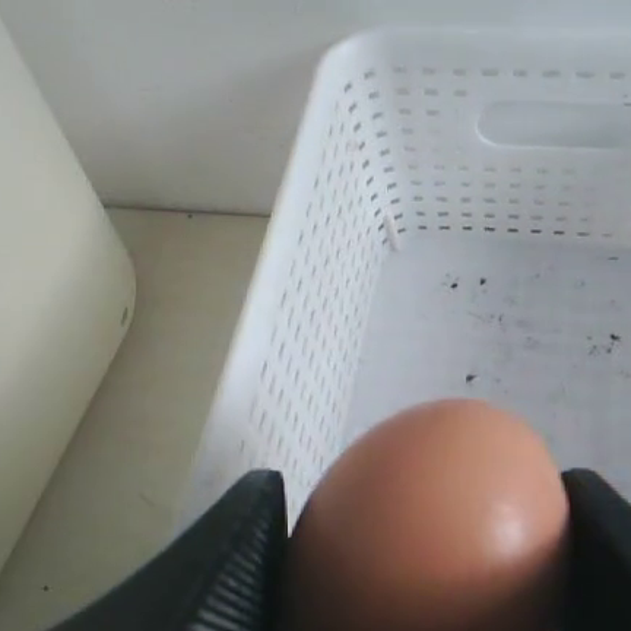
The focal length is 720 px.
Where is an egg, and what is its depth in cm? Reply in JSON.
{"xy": [424, 580], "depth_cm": 9.0}
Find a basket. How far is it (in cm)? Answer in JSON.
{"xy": [615, 240], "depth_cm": 27.1}
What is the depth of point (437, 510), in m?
0.093
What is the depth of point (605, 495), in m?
0.106
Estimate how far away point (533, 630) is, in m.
0.096
